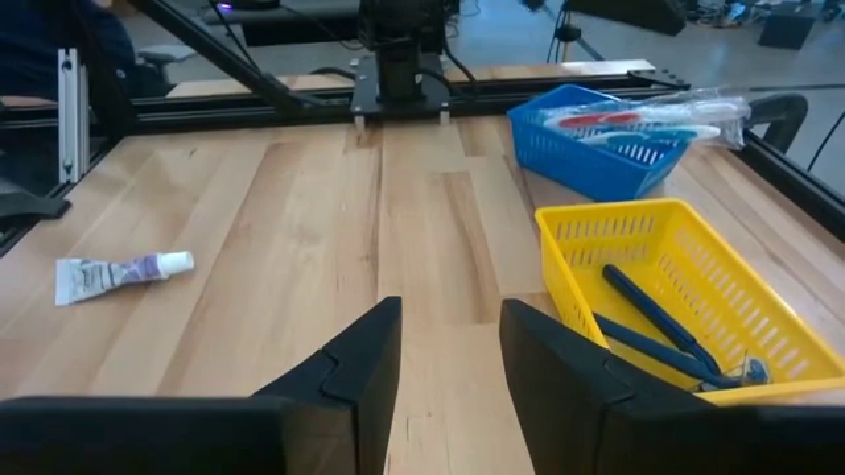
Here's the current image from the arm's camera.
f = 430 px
The camera is separated from the yellow bin near (x=650, y=236) by 0.325 m.
The off-center distance of the yellow bin near (x=650, y=236) from the gripper centerline is 0.165 m right.
The along-axis distance from the fingertips to the tube near (x=89, y=277) works out to 0.198 m.
